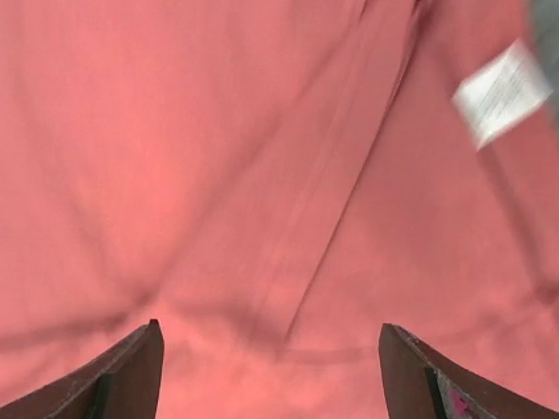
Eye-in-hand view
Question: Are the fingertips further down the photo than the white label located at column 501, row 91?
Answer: Yes.

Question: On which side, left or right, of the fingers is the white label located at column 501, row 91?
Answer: Hmm, right.

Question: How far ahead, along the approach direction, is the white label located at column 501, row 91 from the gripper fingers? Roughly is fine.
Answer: Still 4 inches.

